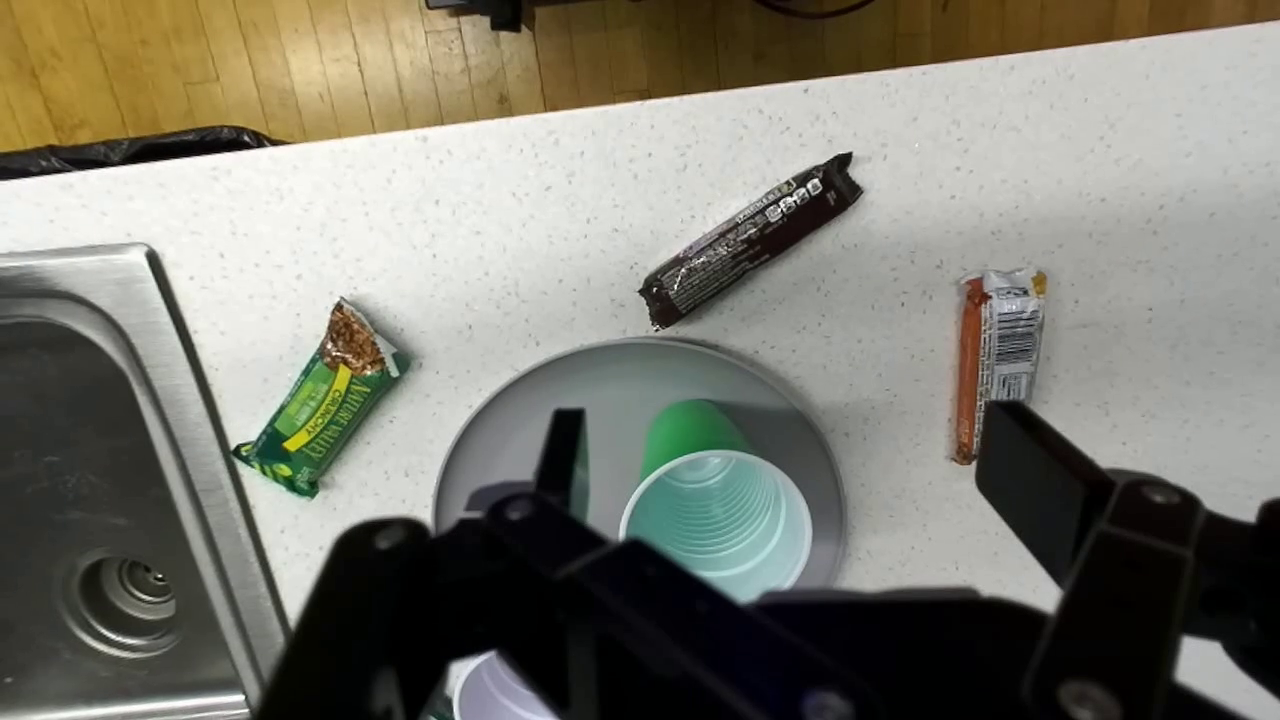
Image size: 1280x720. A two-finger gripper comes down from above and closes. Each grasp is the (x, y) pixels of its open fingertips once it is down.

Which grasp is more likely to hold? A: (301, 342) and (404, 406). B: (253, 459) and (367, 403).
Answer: A

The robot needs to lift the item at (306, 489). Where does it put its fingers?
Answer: [[285, 370], [377, 431]]

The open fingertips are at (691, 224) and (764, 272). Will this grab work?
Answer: Yes

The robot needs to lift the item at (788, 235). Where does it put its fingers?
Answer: [[721, 199], [768, 273]]

